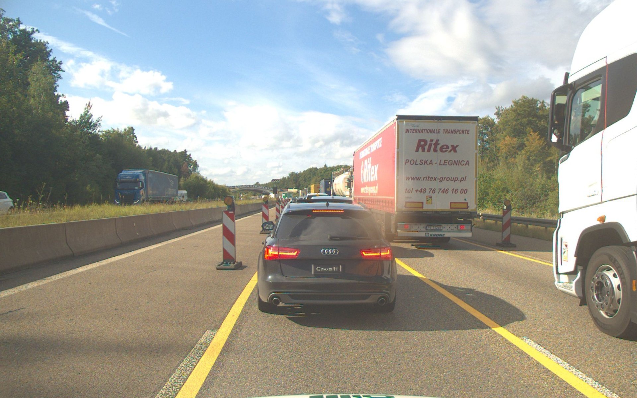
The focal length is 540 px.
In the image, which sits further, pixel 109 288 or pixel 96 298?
pixel 109 288

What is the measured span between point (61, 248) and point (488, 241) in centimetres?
1389

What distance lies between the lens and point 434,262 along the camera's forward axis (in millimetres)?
13014

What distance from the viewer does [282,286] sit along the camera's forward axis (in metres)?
6.34

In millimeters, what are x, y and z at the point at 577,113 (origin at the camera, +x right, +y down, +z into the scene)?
(3348, -1030, 7063)

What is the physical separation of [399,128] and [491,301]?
339 inches

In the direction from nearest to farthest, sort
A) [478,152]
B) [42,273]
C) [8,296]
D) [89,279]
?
[8,296] < [89,279] < [42,273] < [478,152]

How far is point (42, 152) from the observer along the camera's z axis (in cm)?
5327

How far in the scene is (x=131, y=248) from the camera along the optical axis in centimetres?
1550

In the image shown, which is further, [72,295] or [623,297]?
[72,295]

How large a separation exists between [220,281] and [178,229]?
1508 cm

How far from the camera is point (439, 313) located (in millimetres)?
7241

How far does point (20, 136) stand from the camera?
4875cm

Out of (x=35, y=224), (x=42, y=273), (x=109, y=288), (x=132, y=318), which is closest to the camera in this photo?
(x=132, y=318)

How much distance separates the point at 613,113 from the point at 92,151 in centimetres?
7854

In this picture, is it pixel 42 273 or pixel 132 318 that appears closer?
pixel 132 318

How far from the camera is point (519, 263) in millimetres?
13061

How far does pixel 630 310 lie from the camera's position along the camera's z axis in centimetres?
591

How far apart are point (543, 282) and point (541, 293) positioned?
121 cm

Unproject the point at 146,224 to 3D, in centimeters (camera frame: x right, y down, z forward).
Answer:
(-659, 102, 1988)

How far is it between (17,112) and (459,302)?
55771mm

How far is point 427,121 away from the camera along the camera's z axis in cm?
1629

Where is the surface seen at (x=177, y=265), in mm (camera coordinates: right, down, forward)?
(-3259, 1489, 11926)
